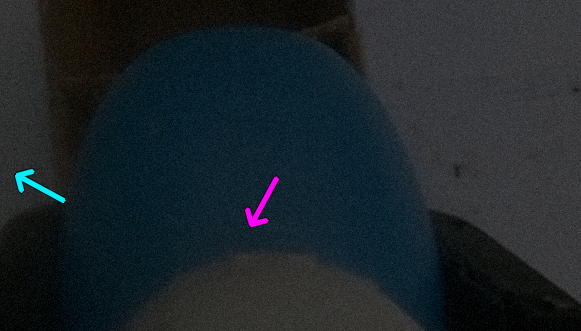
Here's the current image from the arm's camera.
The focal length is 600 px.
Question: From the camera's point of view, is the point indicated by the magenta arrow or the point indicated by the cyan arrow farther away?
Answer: The point indicated by the cyan arrow.

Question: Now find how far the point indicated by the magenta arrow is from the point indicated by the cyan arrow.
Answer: 32.2 cm.

